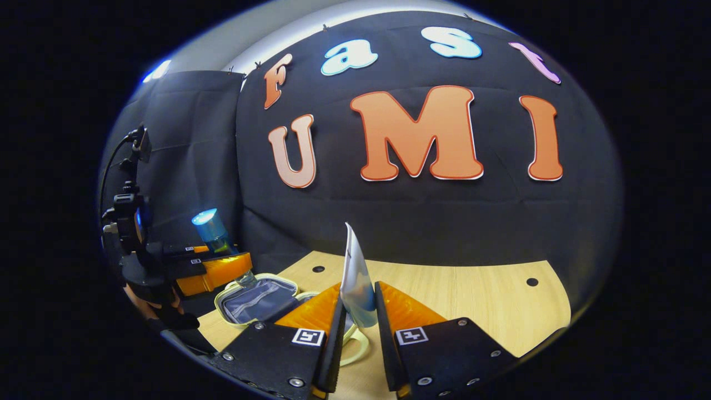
Kindly provide the distance between the open suitcase near (261, 300) and the spot at pixel (268, 92). Report lengths in cm. Number only.
Answer:
107.1
hey which is further back, the open suitcase near (261, 300) or the wooden table near (472, 300)
Answer:
open suitcase
In this picture, how far from the camera is the spot at pixel (253, 124) in cm? Number only.
Answer:
76.9
The spot at pixel (395, 303) and the spot at pixel (459, 214): which is further from the camera?
Answer:
spot at pixel (459, 214)
distance from camera to the spot at pixel (268, 92) in cm? Number only.
Answer:
67.2
